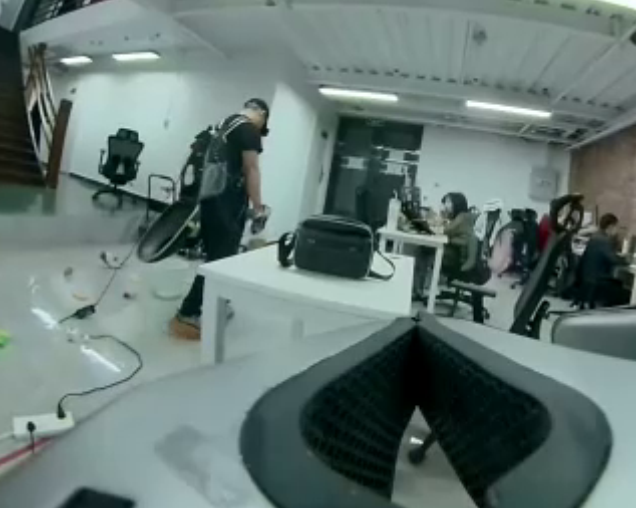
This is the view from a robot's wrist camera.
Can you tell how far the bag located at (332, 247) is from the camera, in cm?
97.2 cm

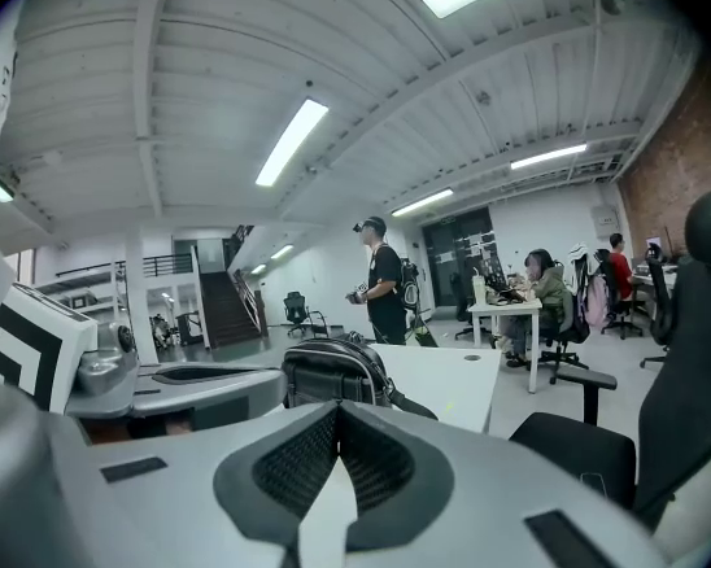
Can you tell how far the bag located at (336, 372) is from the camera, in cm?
31.2 cm

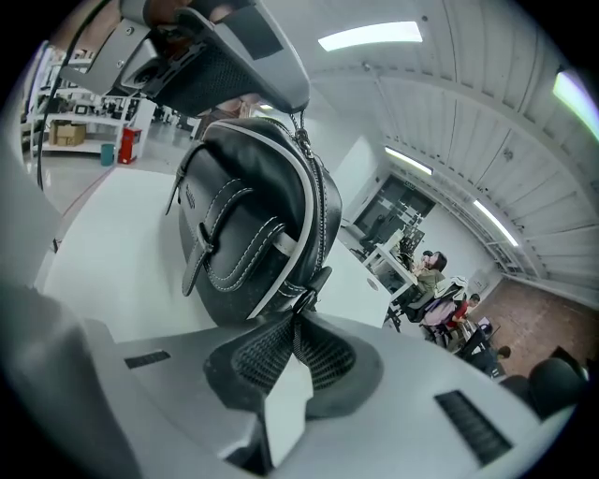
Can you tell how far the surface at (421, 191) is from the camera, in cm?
336.4 cm

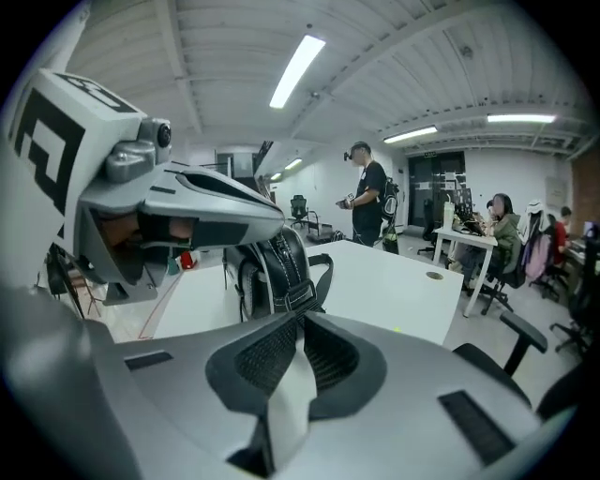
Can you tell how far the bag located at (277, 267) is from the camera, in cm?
13.9 cm

